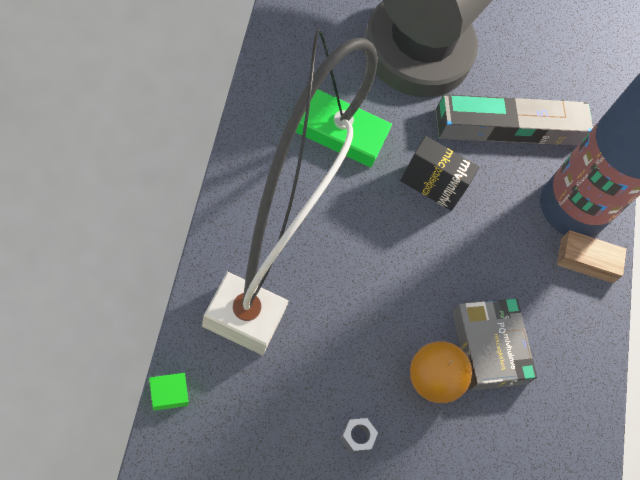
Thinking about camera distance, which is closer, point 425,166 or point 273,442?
point 273,442

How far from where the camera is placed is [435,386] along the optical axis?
94.3 cm

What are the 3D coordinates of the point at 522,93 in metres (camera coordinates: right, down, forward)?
(0.260, -0.188, 1.177)

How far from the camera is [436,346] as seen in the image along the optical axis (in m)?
0.96

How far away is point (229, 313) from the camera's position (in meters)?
0.95

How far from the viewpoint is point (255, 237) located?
90.2 centimetres

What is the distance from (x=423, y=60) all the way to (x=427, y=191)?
169mm

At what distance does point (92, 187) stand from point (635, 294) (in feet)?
3.89

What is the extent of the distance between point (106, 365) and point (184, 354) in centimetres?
83.4

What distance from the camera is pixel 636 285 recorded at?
201.1cm

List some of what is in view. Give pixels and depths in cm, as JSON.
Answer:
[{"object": "block", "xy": [168, 391], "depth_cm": 92.8}]

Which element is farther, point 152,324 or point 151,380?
point 152,324

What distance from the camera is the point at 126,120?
1.97 meters

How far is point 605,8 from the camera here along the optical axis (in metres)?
1.26

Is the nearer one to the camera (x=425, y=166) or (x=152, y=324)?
(x=425, y=166)

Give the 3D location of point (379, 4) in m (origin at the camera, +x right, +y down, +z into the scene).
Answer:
(0.075, -0.297, 1.155)

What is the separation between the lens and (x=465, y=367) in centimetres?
95.1

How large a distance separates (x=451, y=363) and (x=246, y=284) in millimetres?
225
